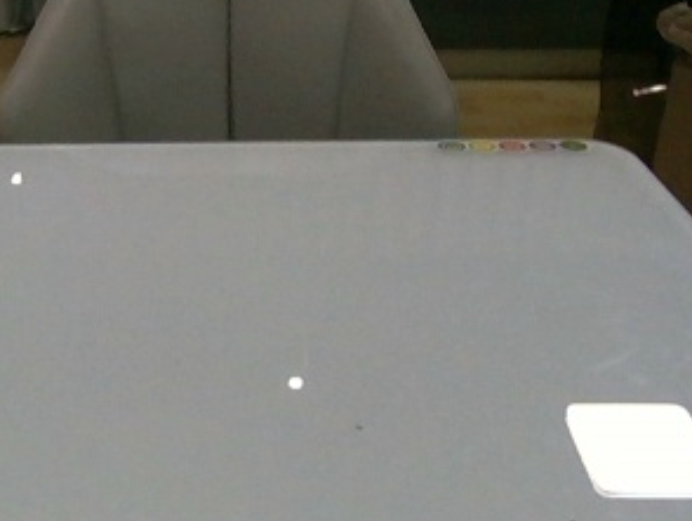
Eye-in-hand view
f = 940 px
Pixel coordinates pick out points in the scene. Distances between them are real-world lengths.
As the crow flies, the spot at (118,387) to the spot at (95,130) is 480 millimeters.
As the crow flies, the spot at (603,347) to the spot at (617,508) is 153 millimeters.
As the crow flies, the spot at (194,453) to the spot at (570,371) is 242 millimeters.
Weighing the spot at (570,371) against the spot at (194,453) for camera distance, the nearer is the spot at (194,453).
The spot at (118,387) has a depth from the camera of 555 millimeters.
